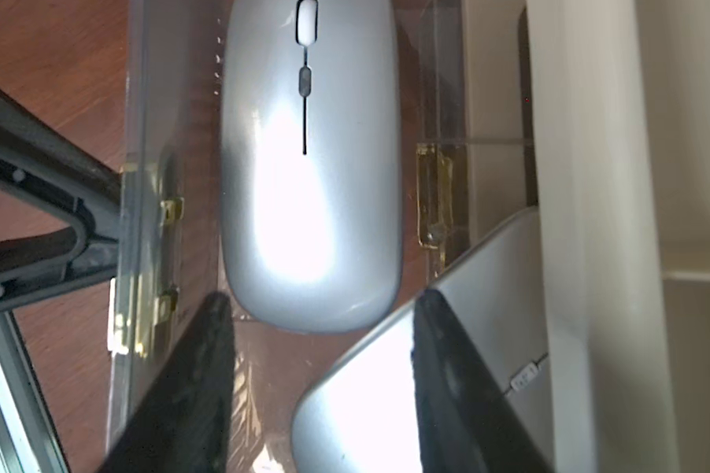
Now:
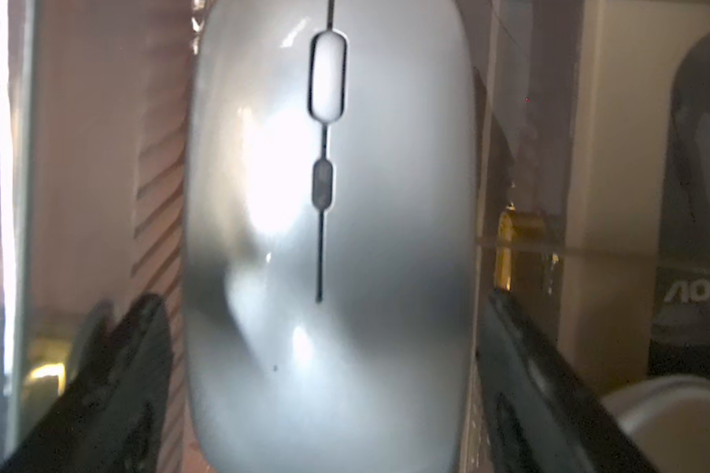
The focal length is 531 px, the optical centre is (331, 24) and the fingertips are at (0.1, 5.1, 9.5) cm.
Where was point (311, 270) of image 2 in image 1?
[299, 134]
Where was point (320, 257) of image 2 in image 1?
[305, 126]
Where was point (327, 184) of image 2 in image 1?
[308, 81]
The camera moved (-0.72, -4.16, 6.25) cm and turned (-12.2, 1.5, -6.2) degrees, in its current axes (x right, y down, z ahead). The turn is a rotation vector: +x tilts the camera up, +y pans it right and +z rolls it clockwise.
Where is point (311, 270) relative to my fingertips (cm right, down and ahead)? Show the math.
Match in image 1: (299, 134)
Lens distortion: small
Without the rotation = (299, 134) rotated by (12.2, -1.5, 6.2) degrees = (280, 15)
Disparity in y = 15 − 270 = -255 px
Pixels from centre = 15 − 24 = -9 px
Depth = (focal length × move down − pixels from centre × move ahead) / disparity = (531 × (-4.16) − (-9) × 6.25) / (-255) = (-2208.96 − (-56.25)) / (-255) = -2152.71 / (-255) = 8.4 cm
Right of the camera ≈ -0.3 cm
Down from the camera ≈ 3.6 cm
Offset = (right, down, depth) − fingertips = (-0.3, 3.6, 8.4) − (0.1, 5.1, 9.5) = (-0.4, -1.5, -1.1) cm
If I closed now, would that point be between the fingertips? maybe
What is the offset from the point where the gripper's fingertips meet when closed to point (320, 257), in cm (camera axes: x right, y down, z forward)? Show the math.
Match in image 1: (305, 126)
Lens distortion: small
Without the rotation = (305, 126) rotated by (12.2, -1.5, 6.2) degrees = (287, 8)
Disparity in y = 8 − 257 = -249 px
Pixels from centre = 8 − 24 = -16 px
Depth = (focal length × move down − pixels from centre × move ahead) / disparity = (531 × (-4.16) − (-16) × 6.25) / (-249) = (-2208.96 − (-100)) / (-249) = -2108.96 / (-249) = 8.5 cm
Right of the camera ≈ -0.2 cm
Down from the camera ≈ 3.5 cm
Offset = (right, down, depth) − fingertips = (-0.2, 3.5, 8.5) − (0.1, 5.1, 9.5) = (-0.3, -1.6, -1.0) cm
If I closed now, would that point be between the fingertips? no
